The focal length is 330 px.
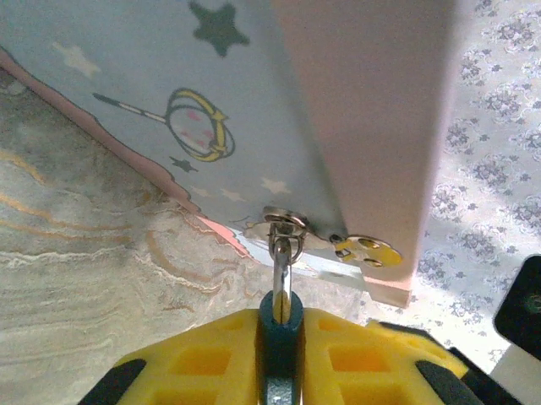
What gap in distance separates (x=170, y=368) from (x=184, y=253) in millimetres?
59

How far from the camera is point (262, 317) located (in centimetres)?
7.7

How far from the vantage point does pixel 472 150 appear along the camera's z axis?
1251mm

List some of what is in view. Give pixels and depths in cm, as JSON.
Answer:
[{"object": "hasp", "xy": [288, 223], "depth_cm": 7.7}, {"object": "padlock", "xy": [280, 331], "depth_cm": 7.4}]

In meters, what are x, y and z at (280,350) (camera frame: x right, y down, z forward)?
(0.001, 0.034, 0.076)

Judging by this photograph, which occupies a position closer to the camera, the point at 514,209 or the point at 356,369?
the point at 356,369

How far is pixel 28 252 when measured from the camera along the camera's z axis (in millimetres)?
70

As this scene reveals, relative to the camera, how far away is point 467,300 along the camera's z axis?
1262mm

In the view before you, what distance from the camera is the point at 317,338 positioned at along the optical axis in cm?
7.2

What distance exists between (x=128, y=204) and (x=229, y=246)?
0.060 meters

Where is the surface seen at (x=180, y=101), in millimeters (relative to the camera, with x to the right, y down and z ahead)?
(-14, -15, 50)

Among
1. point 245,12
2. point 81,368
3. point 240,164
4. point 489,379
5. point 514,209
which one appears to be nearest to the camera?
point 245,12

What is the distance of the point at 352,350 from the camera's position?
0.229ft

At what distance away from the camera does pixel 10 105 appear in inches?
2.47

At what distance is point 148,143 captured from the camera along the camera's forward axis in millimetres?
68

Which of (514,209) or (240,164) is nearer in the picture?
(240,164)

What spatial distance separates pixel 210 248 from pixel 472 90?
591 mm

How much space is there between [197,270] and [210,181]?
5.9 centimetres
